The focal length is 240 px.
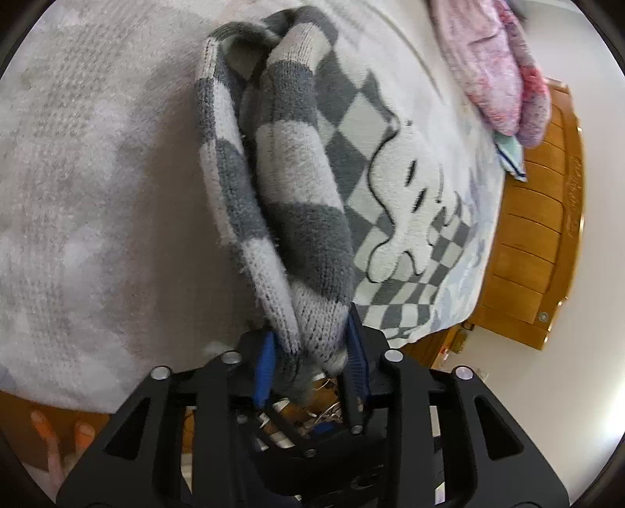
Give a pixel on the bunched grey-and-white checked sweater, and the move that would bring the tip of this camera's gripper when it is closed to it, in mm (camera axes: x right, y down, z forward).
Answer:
(289,188), offset (-10, -61, -27)

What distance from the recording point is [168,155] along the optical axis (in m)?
0.144

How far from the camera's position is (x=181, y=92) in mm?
133

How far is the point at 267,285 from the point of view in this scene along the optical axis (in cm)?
10.0

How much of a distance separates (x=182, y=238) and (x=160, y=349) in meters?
0.108

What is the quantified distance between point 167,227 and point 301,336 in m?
0.130

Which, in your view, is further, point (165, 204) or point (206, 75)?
point (165, 204)

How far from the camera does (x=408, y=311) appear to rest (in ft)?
1.360

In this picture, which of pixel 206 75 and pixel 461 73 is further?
pixel 461 73

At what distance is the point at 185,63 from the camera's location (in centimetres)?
12.4

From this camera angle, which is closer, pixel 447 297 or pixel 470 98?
pixel 470 98

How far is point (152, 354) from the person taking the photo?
0.550 feet

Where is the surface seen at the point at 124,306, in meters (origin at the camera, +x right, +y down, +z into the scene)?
(-0.154, 0.050, 0.147)

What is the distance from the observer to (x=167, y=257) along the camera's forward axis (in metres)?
0.164

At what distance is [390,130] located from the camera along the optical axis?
0.223m

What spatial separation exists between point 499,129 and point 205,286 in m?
0.946

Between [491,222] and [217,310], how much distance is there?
1.175 metres

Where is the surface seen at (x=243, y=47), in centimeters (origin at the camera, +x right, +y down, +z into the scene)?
(-5.7, -16.6, 14.2)
